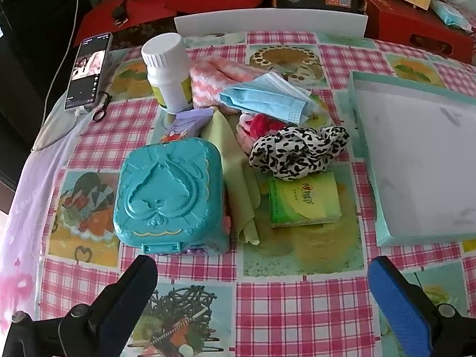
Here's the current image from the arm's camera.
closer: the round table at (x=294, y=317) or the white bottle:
The round table
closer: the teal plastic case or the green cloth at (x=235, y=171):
The teal plastic case
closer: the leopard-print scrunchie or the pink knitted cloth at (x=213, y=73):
The leopard-print scrunchie
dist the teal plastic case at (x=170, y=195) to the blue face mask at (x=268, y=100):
125 mm
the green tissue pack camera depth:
220 mm
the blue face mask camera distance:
219 mm
